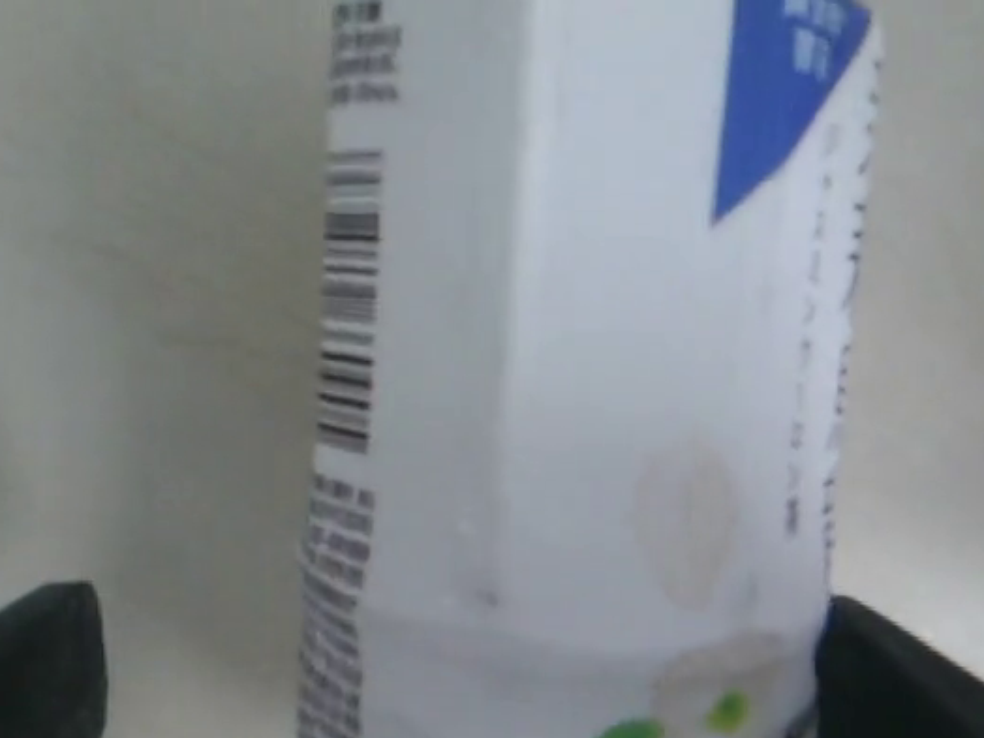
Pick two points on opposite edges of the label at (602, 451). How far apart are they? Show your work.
Real span: about 5.6 cm
Endpoints: (317, 435), (835, 465)
Span in the image = sqrt((835 - 317)^2 + (465 - 435)^2) = 519 px
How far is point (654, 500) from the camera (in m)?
0.09
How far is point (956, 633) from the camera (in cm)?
16.2
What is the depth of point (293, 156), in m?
0.14
